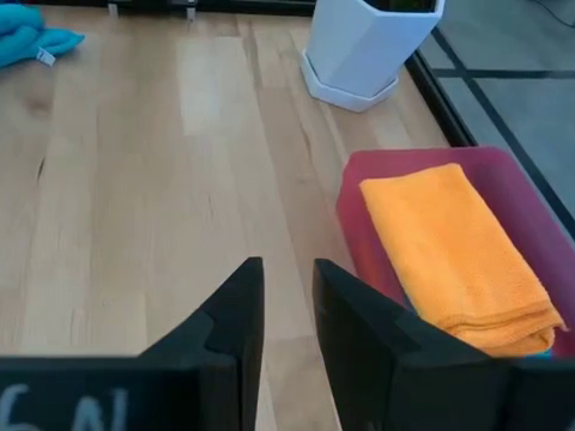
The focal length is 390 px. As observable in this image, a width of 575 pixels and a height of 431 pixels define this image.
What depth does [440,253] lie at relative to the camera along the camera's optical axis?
0.309m

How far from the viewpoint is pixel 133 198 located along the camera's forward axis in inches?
14.88

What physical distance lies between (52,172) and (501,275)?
0.413m

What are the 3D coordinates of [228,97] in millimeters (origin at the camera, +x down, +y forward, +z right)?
(-147, 480, -75)

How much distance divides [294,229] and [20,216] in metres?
0.260

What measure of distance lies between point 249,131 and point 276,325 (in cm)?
22.9

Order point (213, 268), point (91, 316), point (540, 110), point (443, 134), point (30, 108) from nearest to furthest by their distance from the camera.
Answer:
point (91, 316)
point (213, 268)
point (30, 108)
point (443, 134)
point (540, 110)

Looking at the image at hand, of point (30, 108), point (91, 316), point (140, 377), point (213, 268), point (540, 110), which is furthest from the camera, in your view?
point (540, 110)

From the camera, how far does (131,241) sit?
353 millimetres

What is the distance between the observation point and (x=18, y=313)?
0.985ft

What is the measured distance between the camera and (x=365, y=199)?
352mm

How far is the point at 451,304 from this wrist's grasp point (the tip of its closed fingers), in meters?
0.208

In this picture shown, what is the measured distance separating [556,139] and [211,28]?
2111mm

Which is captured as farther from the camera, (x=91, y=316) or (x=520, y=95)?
(x=520, y=95)

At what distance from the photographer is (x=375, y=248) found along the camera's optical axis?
1.134ft

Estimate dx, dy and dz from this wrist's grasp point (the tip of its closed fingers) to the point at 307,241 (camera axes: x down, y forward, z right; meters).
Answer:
(0.007, 0.283, 0.016)

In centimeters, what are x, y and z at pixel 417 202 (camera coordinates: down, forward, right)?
(-1.1, 33.8, 10.9)

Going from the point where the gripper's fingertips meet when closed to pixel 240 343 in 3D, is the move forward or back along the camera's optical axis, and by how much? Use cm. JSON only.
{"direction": "back", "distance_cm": 4.7}

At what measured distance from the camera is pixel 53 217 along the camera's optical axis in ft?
1.146

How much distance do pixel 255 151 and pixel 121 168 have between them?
0.481 feet

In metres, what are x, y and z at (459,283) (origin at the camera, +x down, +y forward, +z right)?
(0.050, 0.295, 0.126)

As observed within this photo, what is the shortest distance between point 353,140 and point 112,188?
0.284 m

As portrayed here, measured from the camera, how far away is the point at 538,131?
6.790 feet

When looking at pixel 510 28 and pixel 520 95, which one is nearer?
pixel 520 95

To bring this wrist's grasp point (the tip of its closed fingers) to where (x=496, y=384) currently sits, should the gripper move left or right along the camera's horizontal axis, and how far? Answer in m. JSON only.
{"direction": "right", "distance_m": 0.017}

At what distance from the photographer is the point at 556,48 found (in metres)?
2.566

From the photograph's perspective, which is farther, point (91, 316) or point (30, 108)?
point (30, 108)
